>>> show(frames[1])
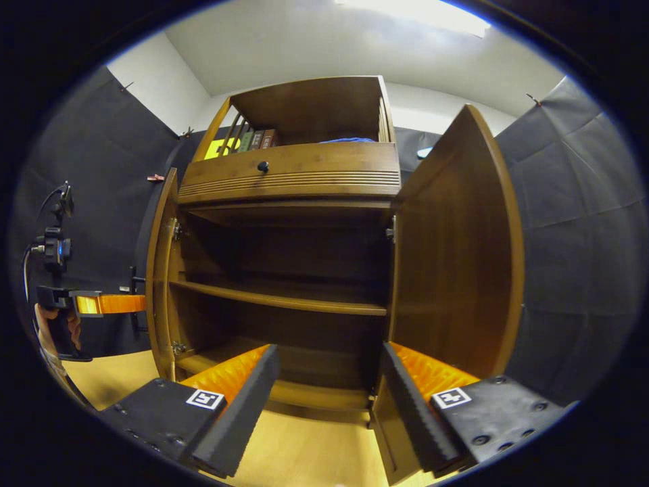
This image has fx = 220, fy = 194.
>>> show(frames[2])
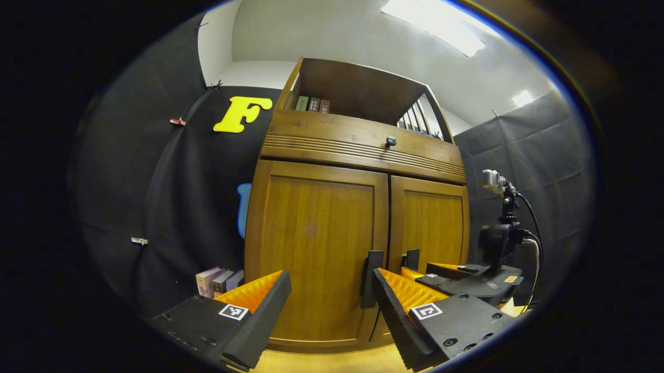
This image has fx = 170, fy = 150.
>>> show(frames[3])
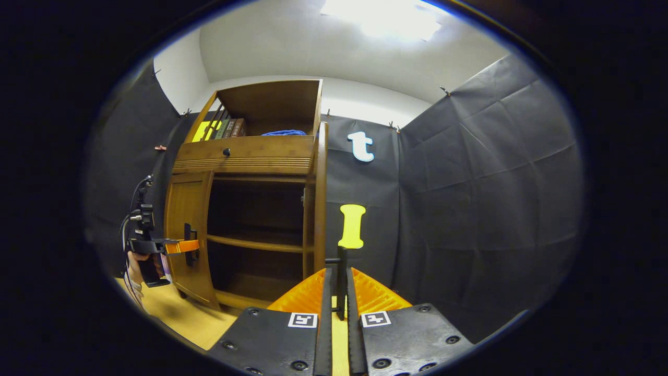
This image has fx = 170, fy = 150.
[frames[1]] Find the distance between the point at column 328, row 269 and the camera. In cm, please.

70.5 cm

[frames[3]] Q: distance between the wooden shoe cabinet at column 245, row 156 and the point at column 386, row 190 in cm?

94.2 cm

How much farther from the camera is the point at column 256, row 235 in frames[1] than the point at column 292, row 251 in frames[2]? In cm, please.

47.4 cm

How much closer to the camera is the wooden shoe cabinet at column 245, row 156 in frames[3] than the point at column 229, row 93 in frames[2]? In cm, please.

35.0 cm

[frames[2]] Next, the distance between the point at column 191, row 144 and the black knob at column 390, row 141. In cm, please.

90.5 cm

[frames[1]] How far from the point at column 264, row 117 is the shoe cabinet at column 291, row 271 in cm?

73.0 cm

